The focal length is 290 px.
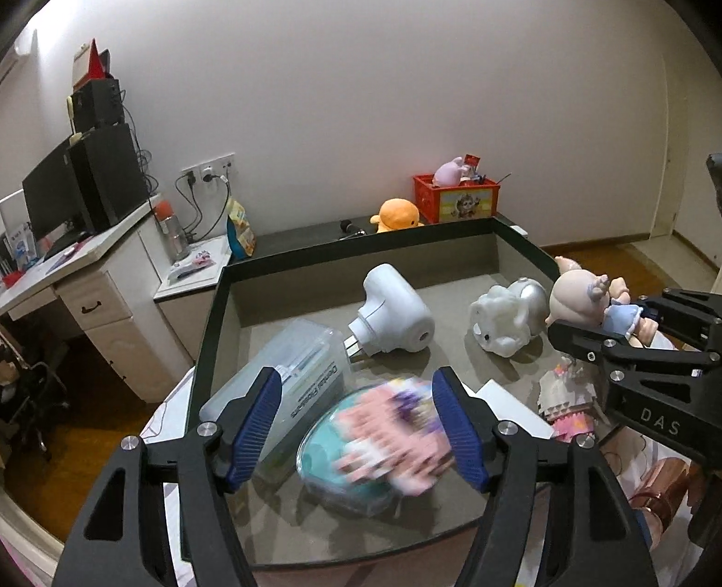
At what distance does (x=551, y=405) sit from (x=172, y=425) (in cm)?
27.0

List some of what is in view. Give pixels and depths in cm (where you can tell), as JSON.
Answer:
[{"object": "clear box", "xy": [291, 368]}, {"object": "tray", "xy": [361, 243], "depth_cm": 25.8}, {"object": "pink brick model", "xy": [391, 440]}, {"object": "teal round case", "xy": [324, 466], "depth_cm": 11.9}]

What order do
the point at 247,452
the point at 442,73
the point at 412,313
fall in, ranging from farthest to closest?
the point at 442,73 > the point at 412,313 > the point at 247,452

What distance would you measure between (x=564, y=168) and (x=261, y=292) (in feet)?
5.930

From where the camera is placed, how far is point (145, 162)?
867 mm

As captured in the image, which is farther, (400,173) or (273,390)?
(400,173)

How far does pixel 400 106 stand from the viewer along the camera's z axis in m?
0.992

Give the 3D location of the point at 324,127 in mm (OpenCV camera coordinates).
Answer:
(-143, -663, 994)

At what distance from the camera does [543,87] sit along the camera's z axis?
963mm

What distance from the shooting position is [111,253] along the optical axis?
24.64 inches

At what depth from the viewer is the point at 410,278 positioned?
0.280 m

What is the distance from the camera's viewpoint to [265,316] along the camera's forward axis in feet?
0.853

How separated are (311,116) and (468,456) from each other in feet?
3.863

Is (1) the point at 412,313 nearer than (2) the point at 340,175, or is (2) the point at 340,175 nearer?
(1) the point at 412,313

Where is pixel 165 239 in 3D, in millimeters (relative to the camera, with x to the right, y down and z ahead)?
(-813, -229, 971)

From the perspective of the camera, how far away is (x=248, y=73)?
0.789 meters

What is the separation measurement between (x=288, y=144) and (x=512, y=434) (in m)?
1.180

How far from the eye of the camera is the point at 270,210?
1.151 metres
